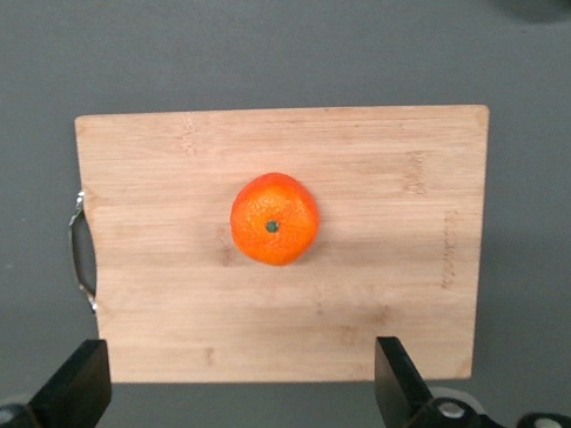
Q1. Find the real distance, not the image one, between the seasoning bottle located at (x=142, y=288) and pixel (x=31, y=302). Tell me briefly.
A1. No seasoning bottle in view, so I can't say.

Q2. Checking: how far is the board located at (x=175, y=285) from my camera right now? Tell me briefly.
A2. 39.1 cm from the camera.

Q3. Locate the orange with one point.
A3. (x=274, y=219)

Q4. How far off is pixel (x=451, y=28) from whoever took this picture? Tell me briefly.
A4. That's 35.7 cm.

